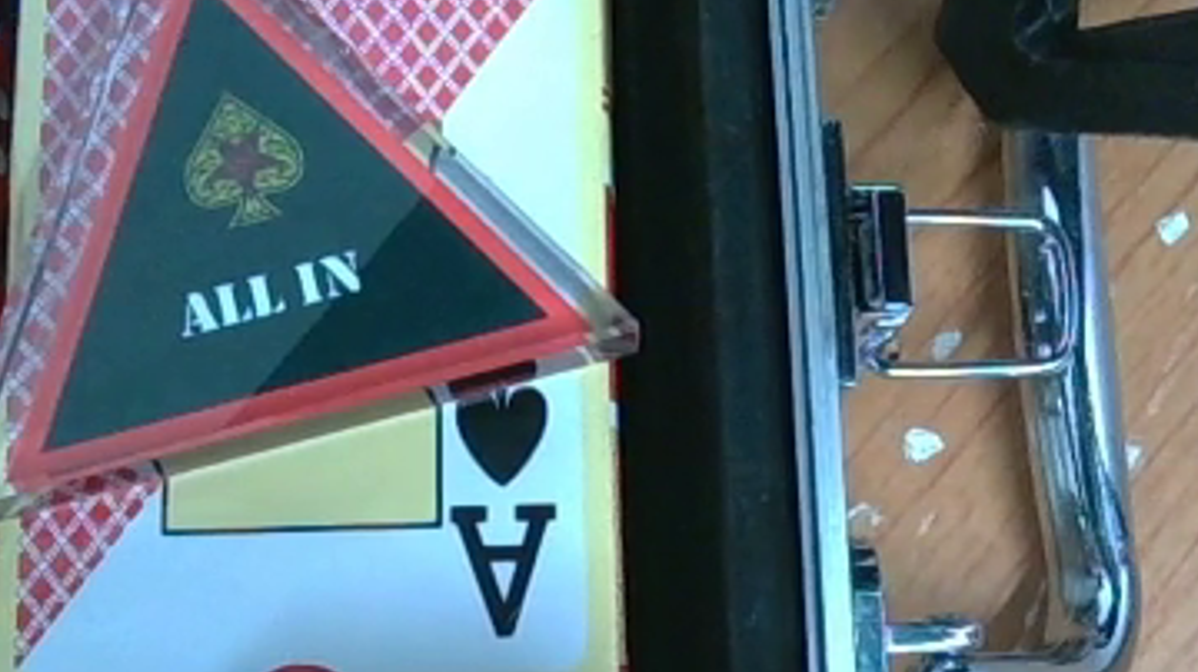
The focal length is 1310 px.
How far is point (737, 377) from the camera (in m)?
0.131
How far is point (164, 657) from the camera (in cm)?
13.1
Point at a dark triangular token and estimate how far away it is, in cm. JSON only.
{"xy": [281, 267], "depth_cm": 13.3}
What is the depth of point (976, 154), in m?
0.171
